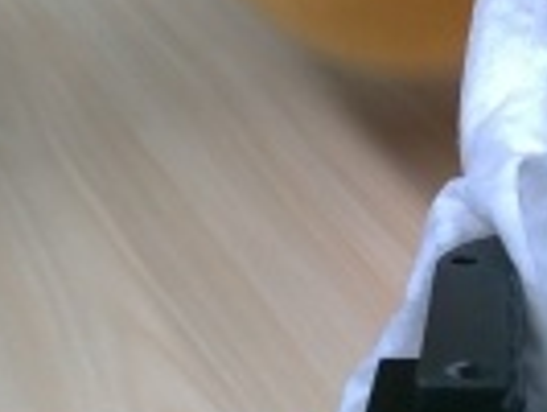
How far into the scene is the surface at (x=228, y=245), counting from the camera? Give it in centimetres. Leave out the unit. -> 28.4
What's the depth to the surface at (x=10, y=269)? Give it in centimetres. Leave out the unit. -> 31.4
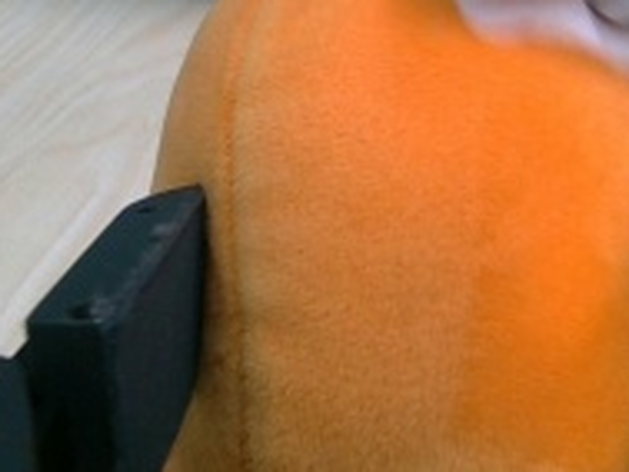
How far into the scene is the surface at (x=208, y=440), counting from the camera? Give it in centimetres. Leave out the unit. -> 8.8
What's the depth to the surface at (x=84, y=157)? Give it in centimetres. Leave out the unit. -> 23.6
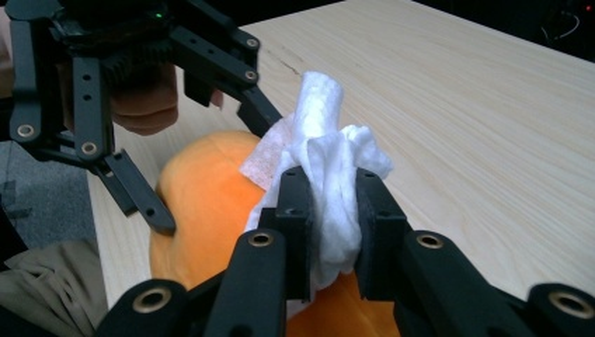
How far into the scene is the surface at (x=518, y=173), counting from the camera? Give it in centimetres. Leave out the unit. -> 26.9
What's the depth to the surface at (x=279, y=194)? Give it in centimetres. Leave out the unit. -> 7.8
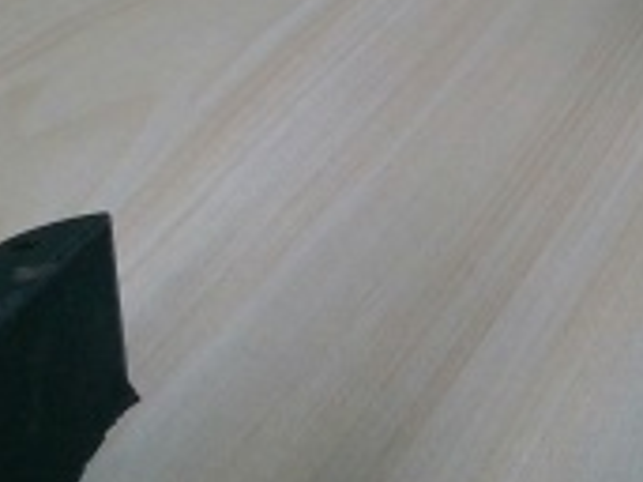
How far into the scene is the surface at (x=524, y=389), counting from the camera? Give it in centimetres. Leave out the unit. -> 14.2
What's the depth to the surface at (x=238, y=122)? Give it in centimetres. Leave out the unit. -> 17.8
